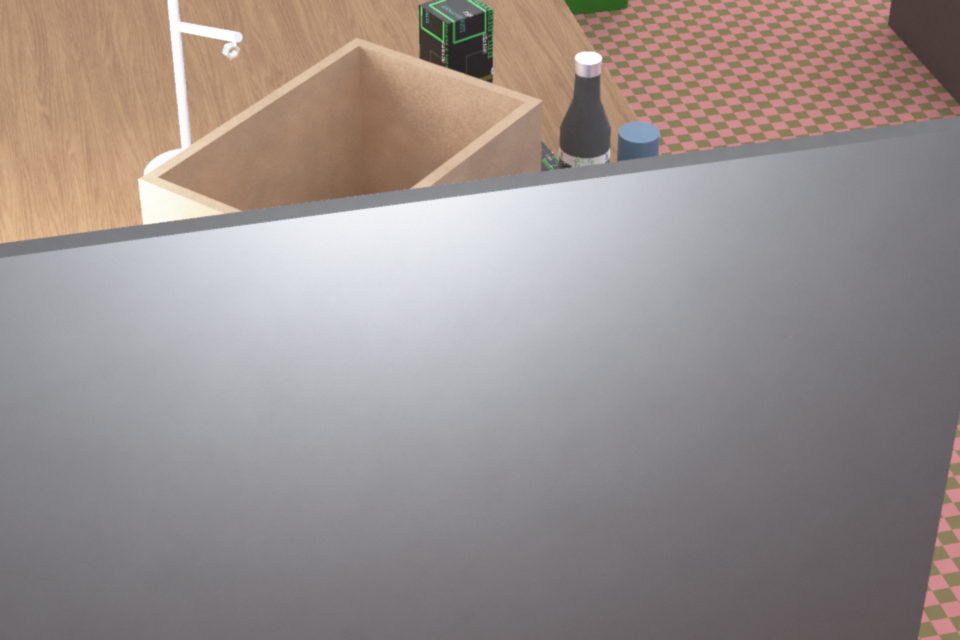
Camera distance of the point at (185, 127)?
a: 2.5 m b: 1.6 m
a
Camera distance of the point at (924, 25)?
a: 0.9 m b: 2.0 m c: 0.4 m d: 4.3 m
d
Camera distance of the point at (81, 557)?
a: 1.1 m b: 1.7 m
b
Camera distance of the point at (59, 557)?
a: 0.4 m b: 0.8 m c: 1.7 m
c
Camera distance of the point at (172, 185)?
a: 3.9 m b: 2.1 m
b
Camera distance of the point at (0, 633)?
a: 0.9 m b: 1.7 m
b
